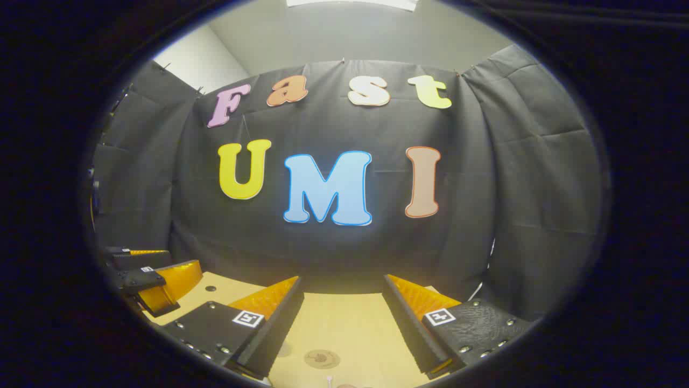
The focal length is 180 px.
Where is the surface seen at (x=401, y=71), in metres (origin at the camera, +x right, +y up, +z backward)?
(0.354, 0.909, -0.774)

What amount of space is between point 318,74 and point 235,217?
1044 mm

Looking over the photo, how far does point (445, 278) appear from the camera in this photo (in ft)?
2.093

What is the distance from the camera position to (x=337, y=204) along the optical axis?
64.0 cm

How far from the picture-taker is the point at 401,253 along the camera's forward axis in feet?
2.133

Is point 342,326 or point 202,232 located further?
point 202,232

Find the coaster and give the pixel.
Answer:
[321, 359]

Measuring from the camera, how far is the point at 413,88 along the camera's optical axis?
0.749 m

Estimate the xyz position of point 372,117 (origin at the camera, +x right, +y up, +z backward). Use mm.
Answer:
(123, 417, -711)

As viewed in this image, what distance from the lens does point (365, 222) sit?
2.079ft

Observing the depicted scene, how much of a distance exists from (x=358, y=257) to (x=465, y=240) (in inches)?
19.07

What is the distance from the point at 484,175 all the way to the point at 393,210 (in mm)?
490

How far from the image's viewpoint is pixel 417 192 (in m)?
0.643

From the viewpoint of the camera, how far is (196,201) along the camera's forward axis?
2.169ft

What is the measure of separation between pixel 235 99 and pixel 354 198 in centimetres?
103.6

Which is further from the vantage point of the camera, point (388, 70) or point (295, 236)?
point (388, 70)

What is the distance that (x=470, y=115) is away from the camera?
2.114 ft

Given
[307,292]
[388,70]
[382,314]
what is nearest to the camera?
[382,314]
